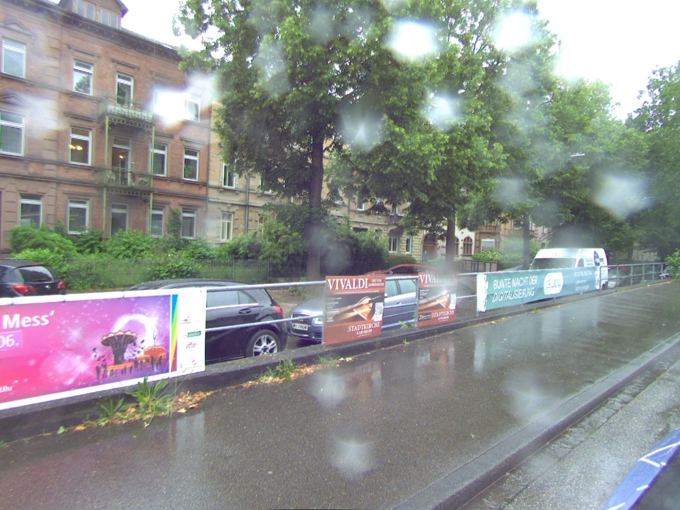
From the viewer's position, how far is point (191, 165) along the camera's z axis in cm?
2692

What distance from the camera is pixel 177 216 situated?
2554 centimetres

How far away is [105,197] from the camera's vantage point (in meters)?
22.6

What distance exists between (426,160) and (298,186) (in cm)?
620

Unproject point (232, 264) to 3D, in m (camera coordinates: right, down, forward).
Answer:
(-5.43, 0.49, 21.05)

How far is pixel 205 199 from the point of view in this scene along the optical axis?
26876 millimetres

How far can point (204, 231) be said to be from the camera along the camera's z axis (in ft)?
88.4

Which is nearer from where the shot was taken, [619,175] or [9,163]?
[9,163]

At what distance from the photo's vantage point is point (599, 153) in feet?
91.1

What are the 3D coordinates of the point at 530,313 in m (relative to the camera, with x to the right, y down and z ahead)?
(4.00, 1.19, 9.16)

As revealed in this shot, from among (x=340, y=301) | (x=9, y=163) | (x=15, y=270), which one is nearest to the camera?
(x=340, y=301)

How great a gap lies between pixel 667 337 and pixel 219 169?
25.2 m

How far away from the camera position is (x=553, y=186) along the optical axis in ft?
93.5

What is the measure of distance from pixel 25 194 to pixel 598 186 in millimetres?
36481

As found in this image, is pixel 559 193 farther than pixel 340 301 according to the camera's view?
Yes

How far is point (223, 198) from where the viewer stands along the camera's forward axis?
27.8 meters

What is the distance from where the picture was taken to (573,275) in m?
11.7

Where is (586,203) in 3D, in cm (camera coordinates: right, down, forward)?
(1999, -403, 3551)

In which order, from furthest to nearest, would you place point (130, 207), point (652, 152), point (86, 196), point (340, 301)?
point (652, 152)
point (130, 207)
point (86, 196)
point (340, 301)

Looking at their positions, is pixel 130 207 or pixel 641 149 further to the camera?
pixel 641 149

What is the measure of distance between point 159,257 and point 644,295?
18.1 meters

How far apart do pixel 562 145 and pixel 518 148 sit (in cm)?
710

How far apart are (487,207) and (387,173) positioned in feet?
77.7
